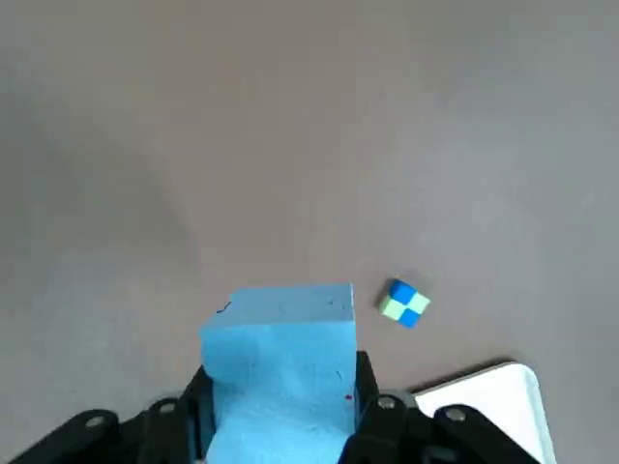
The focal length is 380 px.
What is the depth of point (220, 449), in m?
0.128
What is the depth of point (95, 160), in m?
0.386
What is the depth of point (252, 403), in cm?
12.7
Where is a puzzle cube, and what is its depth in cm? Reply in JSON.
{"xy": [402, 304], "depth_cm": 42.4}
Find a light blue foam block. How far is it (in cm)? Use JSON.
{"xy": [280, 348], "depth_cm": 12.5}
